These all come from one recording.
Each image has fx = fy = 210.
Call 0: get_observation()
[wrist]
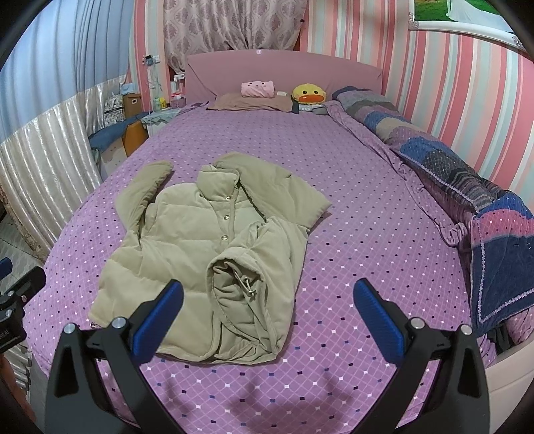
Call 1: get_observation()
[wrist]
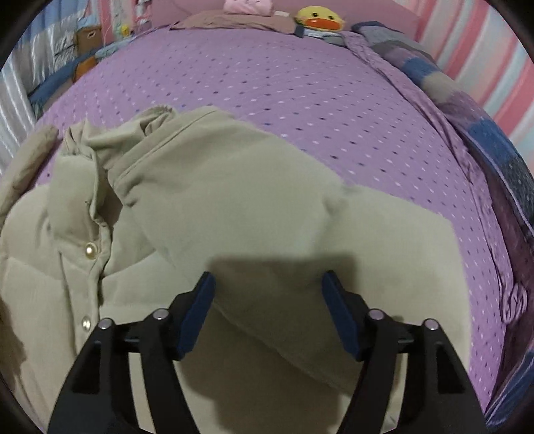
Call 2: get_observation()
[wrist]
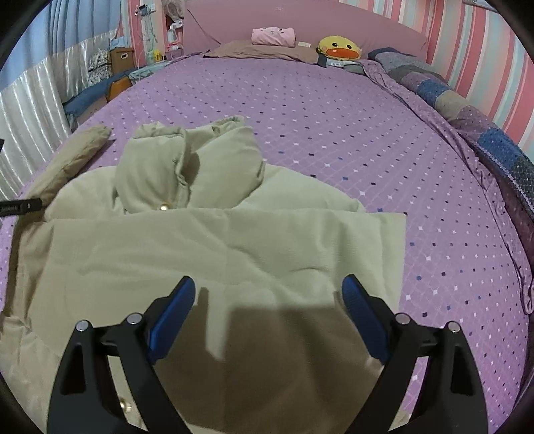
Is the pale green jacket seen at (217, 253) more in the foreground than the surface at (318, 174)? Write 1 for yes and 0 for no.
1
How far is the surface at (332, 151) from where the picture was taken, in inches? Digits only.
13.1
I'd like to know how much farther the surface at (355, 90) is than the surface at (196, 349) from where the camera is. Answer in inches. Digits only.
20.4
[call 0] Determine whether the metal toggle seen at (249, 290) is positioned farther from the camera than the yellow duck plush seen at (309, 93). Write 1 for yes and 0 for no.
0
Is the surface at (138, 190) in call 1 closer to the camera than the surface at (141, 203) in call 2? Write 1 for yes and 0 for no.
1
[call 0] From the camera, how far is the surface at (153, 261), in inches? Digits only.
14.5
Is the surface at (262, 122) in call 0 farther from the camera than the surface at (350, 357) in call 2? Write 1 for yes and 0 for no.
1
